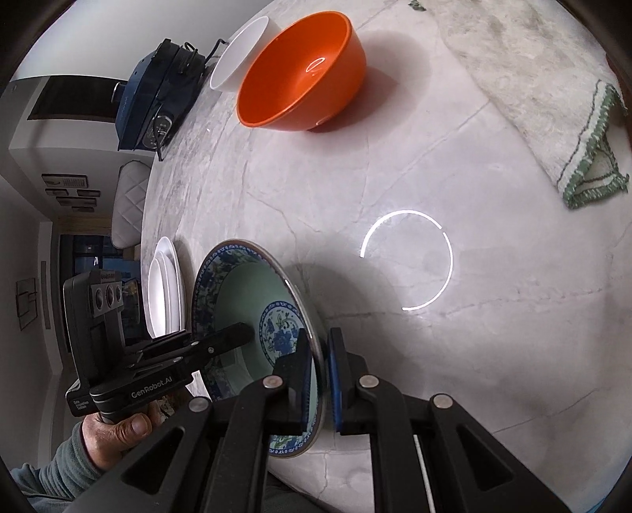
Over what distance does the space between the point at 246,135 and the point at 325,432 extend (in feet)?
0.914

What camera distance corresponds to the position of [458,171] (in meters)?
0.095

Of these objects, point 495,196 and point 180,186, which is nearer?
point 495,196

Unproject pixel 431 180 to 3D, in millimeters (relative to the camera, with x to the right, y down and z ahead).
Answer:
(56, -46, 105)

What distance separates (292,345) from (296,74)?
21.1 cm

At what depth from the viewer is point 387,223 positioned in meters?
0.122

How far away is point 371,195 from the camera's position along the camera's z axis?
5.03 inches

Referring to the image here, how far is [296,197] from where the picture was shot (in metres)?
0.166

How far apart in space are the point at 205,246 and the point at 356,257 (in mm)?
203

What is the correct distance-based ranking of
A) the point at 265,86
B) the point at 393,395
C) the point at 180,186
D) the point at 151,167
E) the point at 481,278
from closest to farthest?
1. the point at 393,395
2. the point at 481,278
3. the point at 265,86
4. the point at 180,186
5. the point at 151,167

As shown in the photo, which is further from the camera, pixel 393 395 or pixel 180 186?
pixel 180 186

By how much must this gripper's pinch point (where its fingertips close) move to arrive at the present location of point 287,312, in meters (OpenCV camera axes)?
(-0.021, -0.010, 0.029)

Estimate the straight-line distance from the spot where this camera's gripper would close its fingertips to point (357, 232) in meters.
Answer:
0.063

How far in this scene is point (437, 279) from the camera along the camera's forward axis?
10.5cm

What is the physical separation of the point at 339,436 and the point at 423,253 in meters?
0.133

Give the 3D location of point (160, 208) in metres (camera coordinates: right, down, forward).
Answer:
(-0.355, -0.145, 0.453)

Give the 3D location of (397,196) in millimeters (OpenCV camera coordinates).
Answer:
(42, -40, 117)

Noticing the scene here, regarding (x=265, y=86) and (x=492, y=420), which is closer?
(x=492, y=420)

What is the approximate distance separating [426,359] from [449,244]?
5.8cm

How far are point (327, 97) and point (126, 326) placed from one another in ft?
13.636

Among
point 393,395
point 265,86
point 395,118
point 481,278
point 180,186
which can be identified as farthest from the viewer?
point 180,186

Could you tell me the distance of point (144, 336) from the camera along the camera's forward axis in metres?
3.196

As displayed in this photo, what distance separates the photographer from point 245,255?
0.453 feet

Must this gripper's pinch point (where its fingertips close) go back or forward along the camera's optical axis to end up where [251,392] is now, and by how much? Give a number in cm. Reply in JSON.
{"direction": "back", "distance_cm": 6.0}

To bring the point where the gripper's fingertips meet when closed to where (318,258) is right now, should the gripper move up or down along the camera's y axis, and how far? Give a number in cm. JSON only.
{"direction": "up", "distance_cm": 4.5}

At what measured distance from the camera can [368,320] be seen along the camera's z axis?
13.0 centimetres

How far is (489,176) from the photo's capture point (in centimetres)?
8.5
